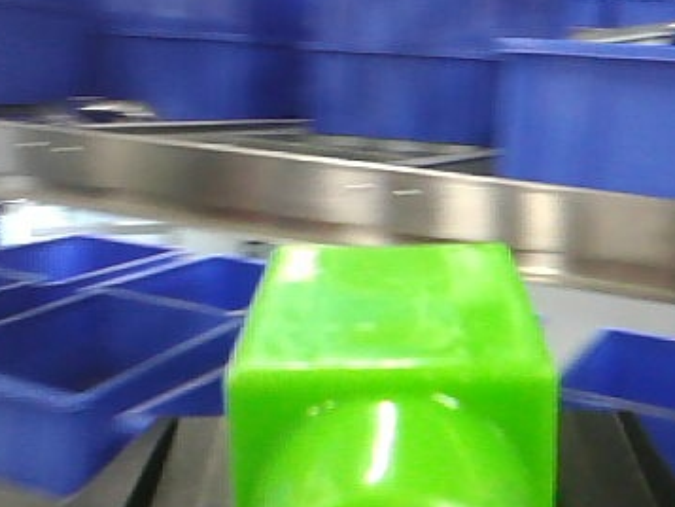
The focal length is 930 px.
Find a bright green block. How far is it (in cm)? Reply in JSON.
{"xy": [390, 366], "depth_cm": 8.7}
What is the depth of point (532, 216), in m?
0.966
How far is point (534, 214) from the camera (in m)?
0.967
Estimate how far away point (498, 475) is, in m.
0.083
